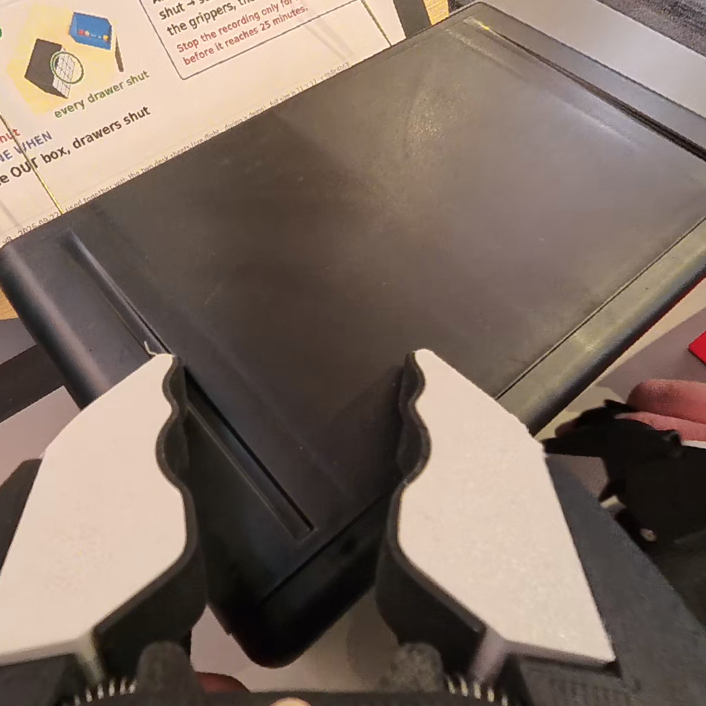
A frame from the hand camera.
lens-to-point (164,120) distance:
0.231 meters.
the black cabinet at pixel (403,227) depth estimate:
0.176 meters.
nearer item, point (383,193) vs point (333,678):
Point (383,193).
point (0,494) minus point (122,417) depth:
-0.021 meters.
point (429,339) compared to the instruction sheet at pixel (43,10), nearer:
Point (429,339).
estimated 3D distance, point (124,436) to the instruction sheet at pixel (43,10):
0.213 meters.
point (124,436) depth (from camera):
0.088 meters.
